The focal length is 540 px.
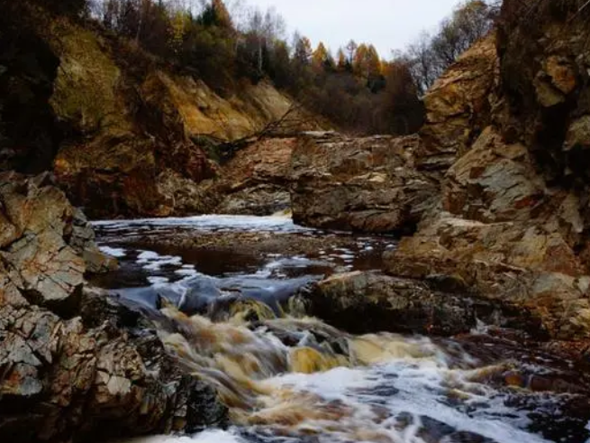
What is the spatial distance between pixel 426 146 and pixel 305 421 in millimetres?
16299

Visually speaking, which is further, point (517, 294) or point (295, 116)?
point (295, 116)

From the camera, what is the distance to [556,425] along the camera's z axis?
5045 mm

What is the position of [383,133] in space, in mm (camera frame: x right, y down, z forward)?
(6077, -6063, 37412)

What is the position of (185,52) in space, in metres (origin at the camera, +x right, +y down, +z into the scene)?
(-7.59, -11.59, 37.57)

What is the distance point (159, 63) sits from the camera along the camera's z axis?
112ft

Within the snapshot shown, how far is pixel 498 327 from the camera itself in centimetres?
768

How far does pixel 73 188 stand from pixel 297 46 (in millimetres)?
44997

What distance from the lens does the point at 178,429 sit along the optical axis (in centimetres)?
440

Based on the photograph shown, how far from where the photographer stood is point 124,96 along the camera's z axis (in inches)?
905

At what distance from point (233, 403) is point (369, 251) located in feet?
29.8

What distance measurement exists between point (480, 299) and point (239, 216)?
53.8 ft

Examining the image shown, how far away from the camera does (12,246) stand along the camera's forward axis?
13.6 ft

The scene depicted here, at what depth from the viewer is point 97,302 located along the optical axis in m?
5.70

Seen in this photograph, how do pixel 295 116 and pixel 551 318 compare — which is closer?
pixel 551 318

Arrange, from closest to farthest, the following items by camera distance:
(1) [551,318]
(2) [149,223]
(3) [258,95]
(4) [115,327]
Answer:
(4) [115,327] → (1) [551,318] → (2) [149,223] → (3) [258,95]

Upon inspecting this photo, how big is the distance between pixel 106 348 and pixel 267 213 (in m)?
20.9

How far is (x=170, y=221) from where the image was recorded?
20.8 meters

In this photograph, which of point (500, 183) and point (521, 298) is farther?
point (500, 183)

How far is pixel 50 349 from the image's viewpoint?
366 centimetres

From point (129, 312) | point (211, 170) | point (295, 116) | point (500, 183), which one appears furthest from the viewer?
point (295, 116)

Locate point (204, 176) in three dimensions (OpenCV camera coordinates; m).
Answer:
(-4.74, -2.33, 28.13)

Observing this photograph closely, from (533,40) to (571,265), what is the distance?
4.34 meters
